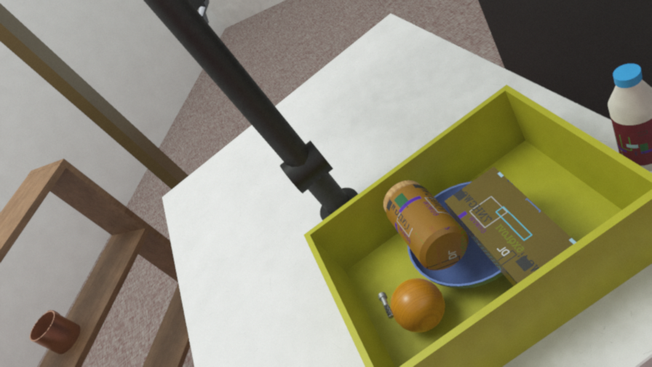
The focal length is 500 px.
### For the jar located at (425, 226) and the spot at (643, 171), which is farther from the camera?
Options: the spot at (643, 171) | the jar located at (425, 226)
the jar located at (425, 226)

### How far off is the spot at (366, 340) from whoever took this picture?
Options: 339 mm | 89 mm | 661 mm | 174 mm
661 mm

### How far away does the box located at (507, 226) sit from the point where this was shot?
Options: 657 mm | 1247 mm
657 mm

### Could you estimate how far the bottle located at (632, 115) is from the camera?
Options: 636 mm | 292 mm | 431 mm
636 mm

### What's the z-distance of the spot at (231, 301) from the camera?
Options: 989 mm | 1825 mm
989 mm

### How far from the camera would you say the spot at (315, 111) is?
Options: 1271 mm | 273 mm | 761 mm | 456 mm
1271 mm

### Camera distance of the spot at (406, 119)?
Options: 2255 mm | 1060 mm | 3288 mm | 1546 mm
1060 mm

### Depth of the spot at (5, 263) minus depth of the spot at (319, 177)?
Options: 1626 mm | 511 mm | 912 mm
1626 mm

